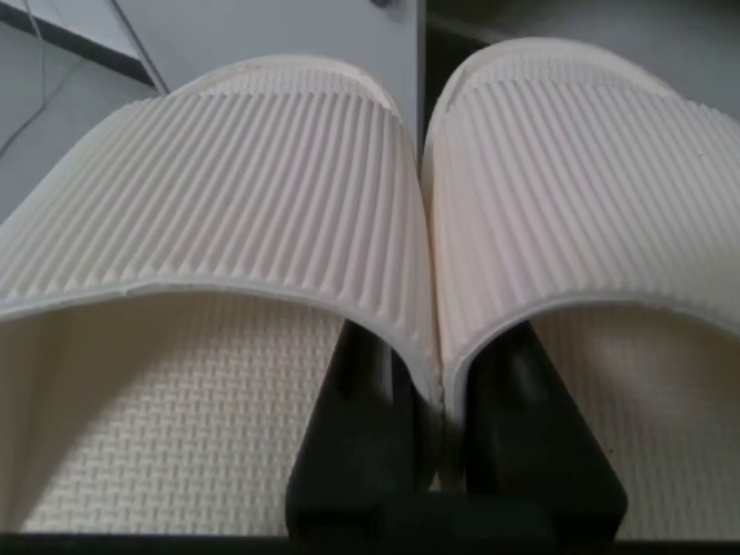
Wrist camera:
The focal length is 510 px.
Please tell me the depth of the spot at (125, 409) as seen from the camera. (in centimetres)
12.2 centimetres
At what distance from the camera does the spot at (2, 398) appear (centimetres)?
11.9 centimetres
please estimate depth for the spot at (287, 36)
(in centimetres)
36.1 centimetres
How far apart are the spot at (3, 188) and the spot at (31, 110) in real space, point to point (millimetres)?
278 millimetres
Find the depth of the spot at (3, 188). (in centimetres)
133.8 centimetres
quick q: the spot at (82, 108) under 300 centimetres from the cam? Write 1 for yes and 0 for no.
1
